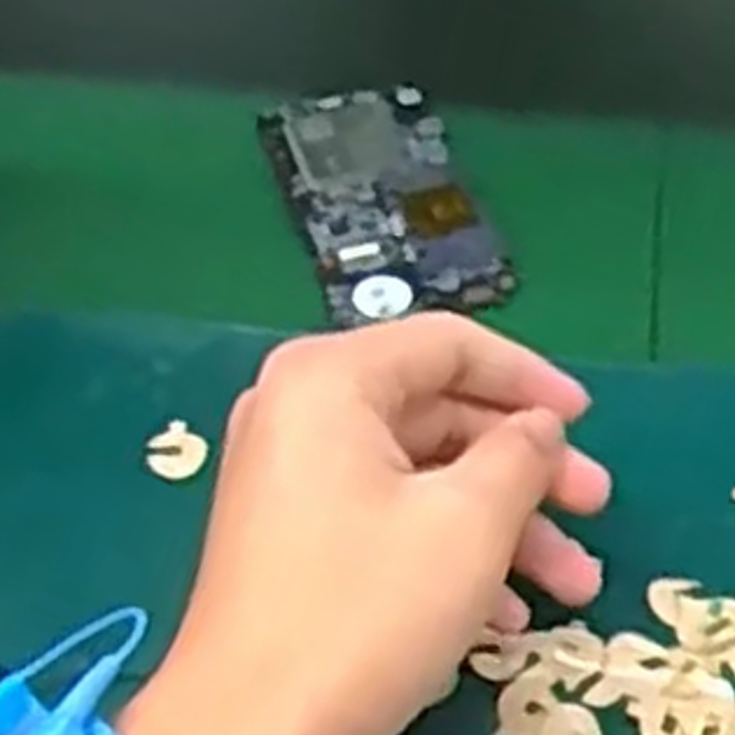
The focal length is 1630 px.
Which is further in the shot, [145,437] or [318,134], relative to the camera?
[318,134]

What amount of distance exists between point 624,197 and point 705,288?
2.15 inches

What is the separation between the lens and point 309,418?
1.285ft

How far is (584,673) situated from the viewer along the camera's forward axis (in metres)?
0.46

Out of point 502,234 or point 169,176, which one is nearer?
point 502,234

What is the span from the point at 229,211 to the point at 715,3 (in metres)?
0.36

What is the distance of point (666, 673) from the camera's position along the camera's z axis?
453 millimetres

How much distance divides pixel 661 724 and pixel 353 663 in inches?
4.48

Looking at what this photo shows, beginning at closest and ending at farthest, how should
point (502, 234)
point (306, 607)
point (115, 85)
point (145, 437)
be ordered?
point (306, 607) < point (145, 437) < point (502, 234) < point (115, 85)

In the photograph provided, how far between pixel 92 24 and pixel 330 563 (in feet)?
1.46

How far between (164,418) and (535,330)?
130 mm

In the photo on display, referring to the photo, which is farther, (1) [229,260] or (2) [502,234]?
(1) [229,260]

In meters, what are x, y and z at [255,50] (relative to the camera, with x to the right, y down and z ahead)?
(-0.056, -0.161, 0.829)

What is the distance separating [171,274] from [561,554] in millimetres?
354

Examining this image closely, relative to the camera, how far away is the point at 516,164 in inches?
24.58

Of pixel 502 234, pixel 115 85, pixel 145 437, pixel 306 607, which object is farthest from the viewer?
pixel 115 85

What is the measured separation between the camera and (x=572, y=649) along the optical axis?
18.13 inches

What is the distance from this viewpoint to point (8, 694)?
0.36 m

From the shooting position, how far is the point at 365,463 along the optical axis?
0.39 m

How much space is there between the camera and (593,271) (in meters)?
0.58

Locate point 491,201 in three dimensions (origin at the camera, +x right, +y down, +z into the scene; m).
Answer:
(0.046, -0.062, 0.607)

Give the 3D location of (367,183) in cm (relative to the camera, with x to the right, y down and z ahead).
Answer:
(0.0, -7.0, 61.6)

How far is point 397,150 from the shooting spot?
63.0 cm
